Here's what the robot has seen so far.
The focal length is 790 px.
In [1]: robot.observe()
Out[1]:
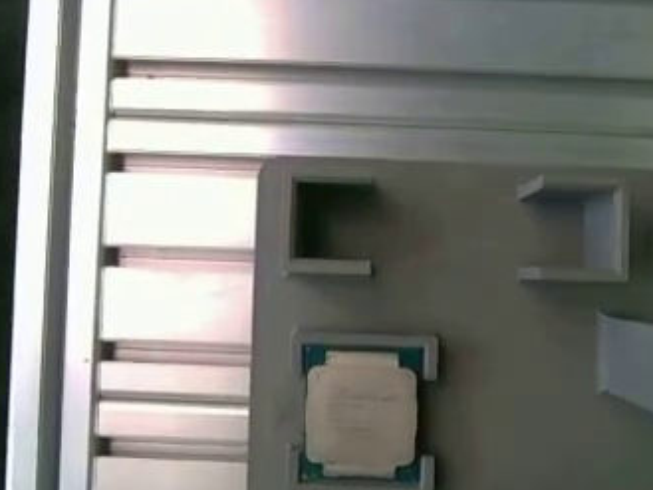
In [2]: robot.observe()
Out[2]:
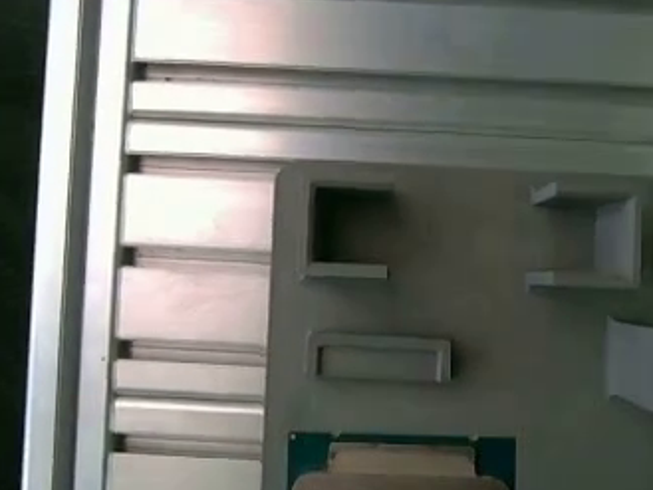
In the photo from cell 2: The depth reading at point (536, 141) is 34 cm.
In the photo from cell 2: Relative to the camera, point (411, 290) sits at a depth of 33 cm.
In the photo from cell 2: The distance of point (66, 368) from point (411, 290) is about 15 cm.
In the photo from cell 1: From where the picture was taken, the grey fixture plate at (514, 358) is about 32 cm away.
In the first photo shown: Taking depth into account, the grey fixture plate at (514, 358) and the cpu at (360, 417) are 7 cm apart.
